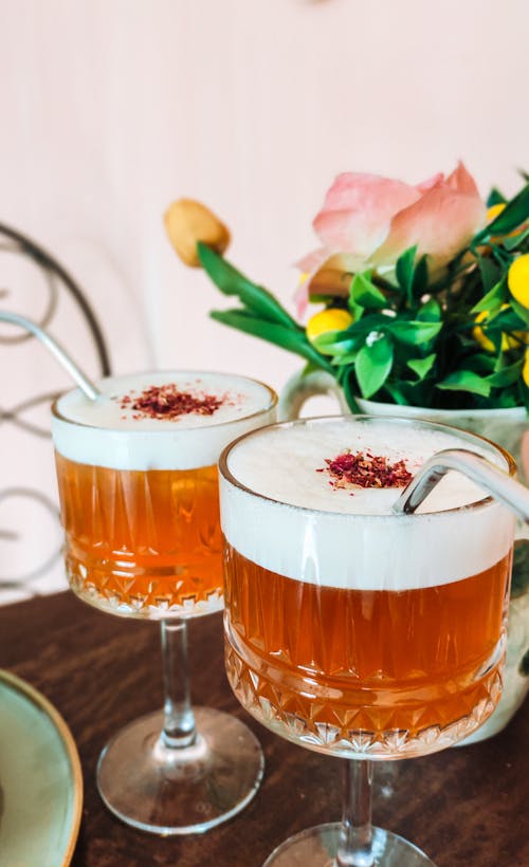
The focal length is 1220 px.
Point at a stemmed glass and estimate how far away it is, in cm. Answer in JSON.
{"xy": [160, 574], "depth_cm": 46.0}
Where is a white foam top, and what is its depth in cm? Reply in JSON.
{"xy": [361, 517], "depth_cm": 35.7}
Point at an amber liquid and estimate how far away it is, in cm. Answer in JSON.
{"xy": [365, 660], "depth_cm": 37.3}
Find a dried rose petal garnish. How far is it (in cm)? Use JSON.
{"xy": [169, 403], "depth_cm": 48.0}
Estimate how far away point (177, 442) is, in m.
0.442
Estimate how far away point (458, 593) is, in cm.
37.1
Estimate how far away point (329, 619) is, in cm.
37.3
